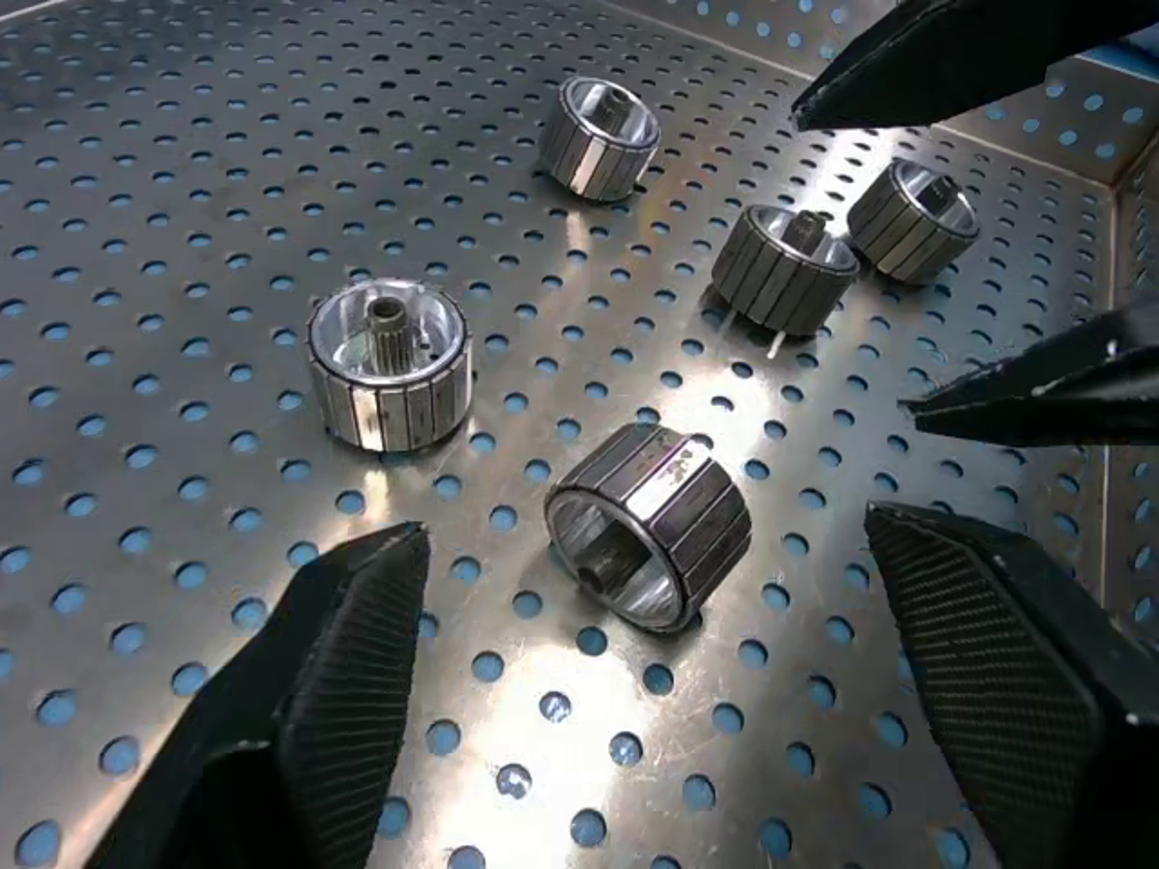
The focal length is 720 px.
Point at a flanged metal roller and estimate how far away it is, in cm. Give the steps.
Position in the image: (388, 343)
Opposite edges: (387, 279), (393, 449)
Span in pixels = √((393 - 387)² + (449 - 279)²) = 170 px
Physical span ≈ 3.9 cm
Distance = focal length × physical span / span in pixels = 720 × 3.9 / 170 = 16.5 cm
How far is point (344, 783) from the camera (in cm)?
6.9
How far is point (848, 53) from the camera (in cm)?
15.2
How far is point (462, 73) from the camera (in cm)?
28.0
